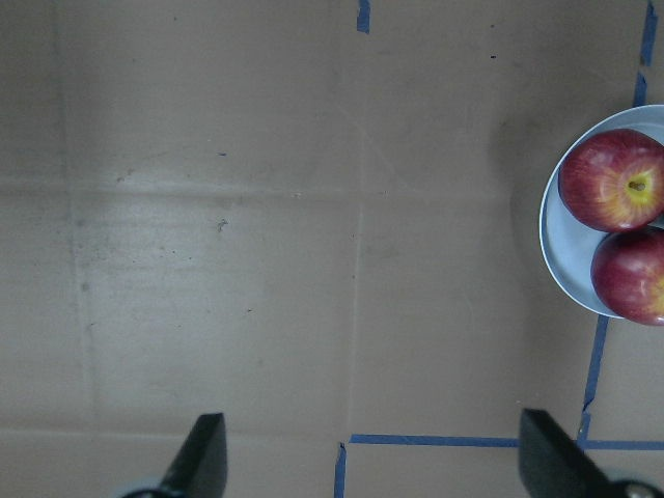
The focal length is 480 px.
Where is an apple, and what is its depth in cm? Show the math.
Location: (612, 175)
Opposite edges: (611, 131), (611, 230)
Size in the image = 230 - 131 = 99 px
Real size ~ 7.5 cm
Distance from the camera = focal length * real size / size in the image = 480 * 7.5 / 99 = 36.4 cm
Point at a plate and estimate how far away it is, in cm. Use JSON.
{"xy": [568, 243], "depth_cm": 42.5}
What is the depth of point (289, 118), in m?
0.41
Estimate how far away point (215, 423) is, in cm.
13.7
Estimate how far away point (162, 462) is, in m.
0.47
